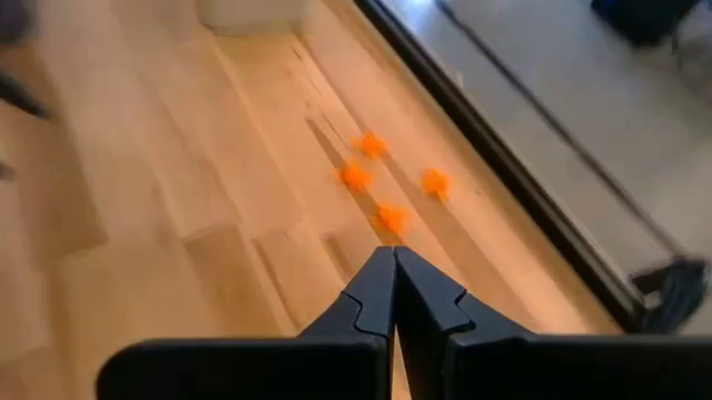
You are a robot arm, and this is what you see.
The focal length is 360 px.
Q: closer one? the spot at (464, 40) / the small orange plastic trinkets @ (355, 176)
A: The small orange plastic trinkets @ (355, 176) is closer.
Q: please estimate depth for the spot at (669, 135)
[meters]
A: Approximately 1.918 meters.
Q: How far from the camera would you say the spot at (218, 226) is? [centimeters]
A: It's roughly 27.4 centimeters from the lens.
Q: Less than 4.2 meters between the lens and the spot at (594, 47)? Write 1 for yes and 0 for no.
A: 1
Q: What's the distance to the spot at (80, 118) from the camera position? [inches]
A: Close to 11.5 inches.
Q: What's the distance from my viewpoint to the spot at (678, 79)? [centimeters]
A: The spot at (678, 79) sits about 220.8 centimeters away.
